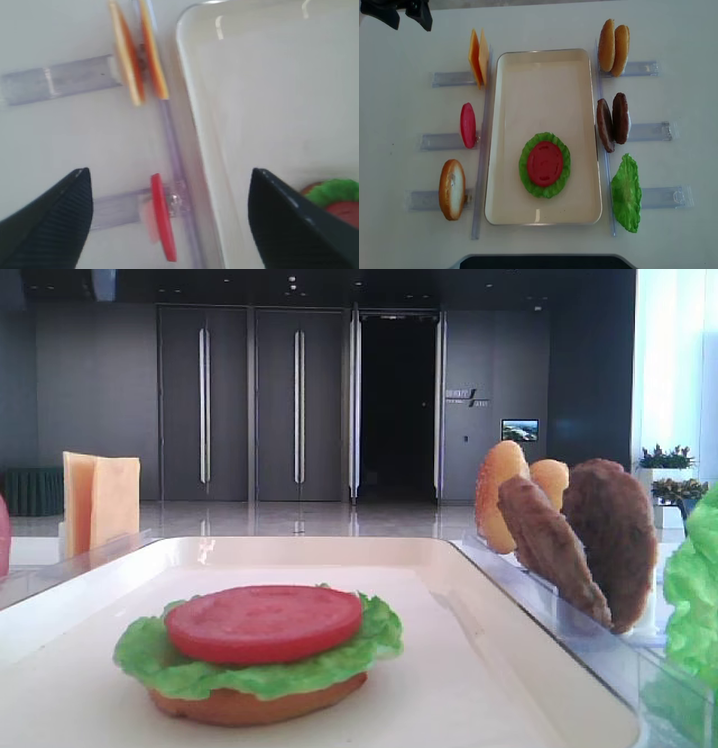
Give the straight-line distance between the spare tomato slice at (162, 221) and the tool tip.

13.4 cm

